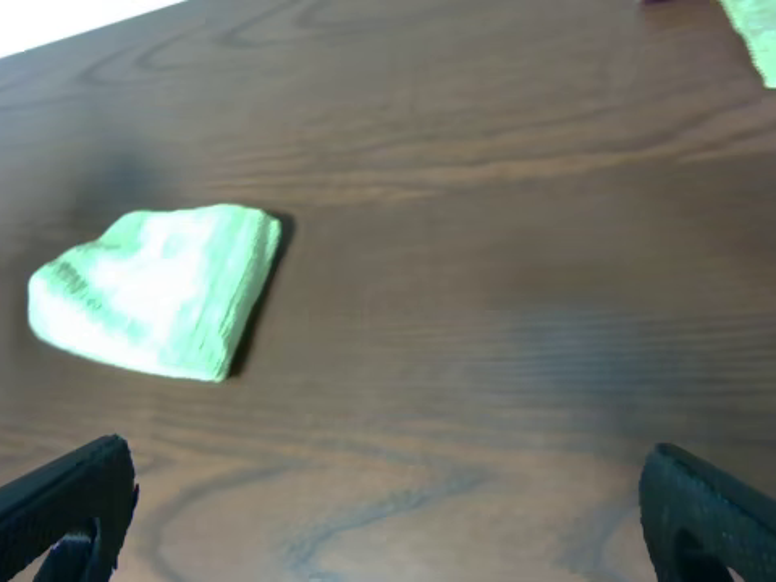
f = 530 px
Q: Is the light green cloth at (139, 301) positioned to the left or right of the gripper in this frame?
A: left
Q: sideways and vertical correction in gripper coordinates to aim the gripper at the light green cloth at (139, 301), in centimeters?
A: 15.9cm to the left, then 7.7cm down
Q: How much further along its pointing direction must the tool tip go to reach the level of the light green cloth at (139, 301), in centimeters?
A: around 23.3cm
